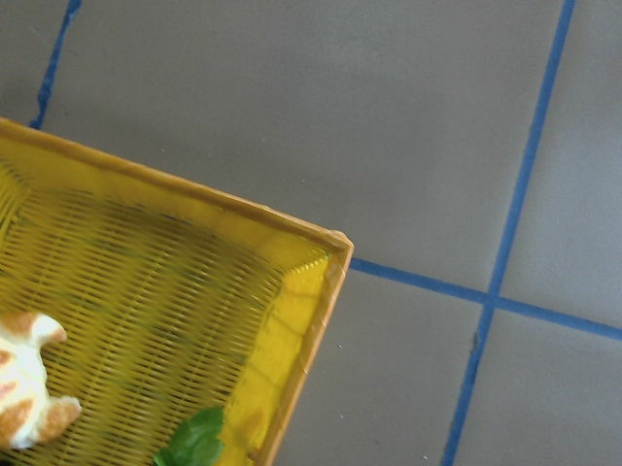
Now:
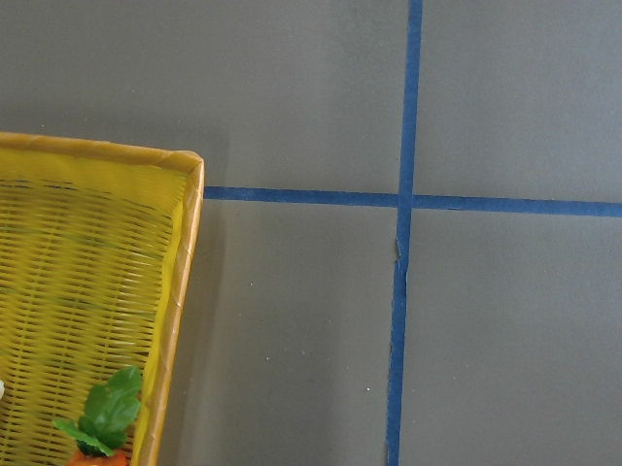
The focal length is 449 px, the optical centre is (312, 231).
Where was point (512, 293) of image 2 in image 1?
[560, 397]
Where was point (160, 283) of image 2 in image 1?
[256, 331]
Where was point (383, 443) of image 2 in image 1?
out of view
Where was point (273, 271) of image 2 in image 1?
[363, 339]
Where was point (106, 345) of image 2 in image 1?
[190, 379]
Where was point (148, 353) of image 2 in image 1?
[230, 394]
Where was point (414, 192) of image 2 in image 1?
[500, 294]
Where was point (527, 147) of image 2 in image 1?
[598, 276]
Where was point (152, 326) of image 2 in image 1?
[239, 369]
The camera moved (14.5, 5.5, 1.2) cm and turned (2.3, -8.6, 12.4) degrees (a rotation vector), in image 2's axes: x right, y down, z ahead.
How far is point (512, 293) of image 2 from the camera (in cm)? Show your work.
In image 1: (560, 397)
Lens distortion: small
Corrected for the turn = (560, 397) rotated by (-2.3, 8.6, -12.4) degrees = (698, 365)
Disparity in x = 698 - 512 = 186 px
Pixels from centre = 698 - 312 = 386 px
Depth = (focal length * move right - pixels from centre * move ahead) / disparity = (449 * 14.5 - 386 * 1.2) / 186 = (6510.5 - 463.2) / 186 = 6047.3 / 186 = 32.5 cm
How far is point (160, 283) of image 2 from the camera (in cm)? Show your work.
In image 1: (256, 331)
Lens distortion: small
Corrected for the turn = (256, 331) rotated by (-2.3, 8.6, -12.4) degrees = (348, 352)
Disparity in x = 348 - 160 = 188 px
Pixels from centre = 348 - 312 = 36 px
Depth = (focal length * move right - pixels from centre * move ahead) / disparity = (449 * 14.5 - 36 * 1.2) / 188 = (6510.5 - 43.2) / 188 = 6467.3 / 188 = 34.4 cm
